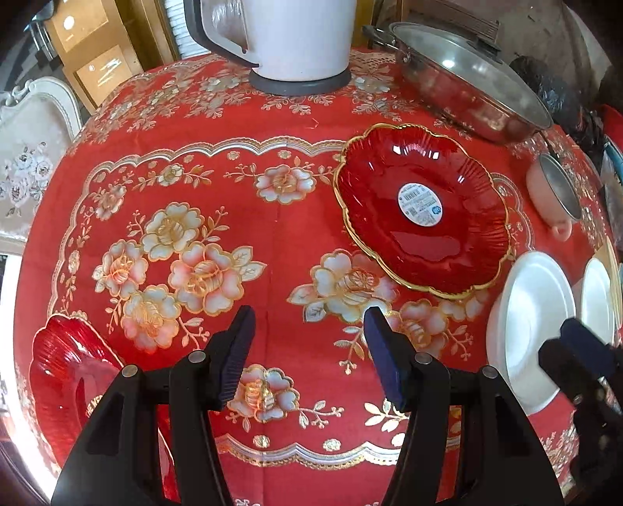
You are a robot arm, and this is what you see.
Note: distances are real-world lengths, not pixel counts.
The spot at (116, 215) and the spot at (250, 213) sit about 6.0 in from each other.
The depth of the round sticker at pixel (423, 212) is 7.4 in.
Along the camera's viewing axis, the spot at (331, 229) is 7.2 in out.
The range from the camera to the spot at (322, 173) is 8.0 in.
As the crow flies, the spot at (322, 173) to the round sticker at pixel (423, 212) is 3.7 in.
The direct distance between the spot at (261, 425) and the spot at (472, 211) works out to 9.8 in.
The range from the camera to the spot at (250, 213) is 7.4 in.
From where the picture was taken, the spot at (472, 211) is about 7.2 in away.
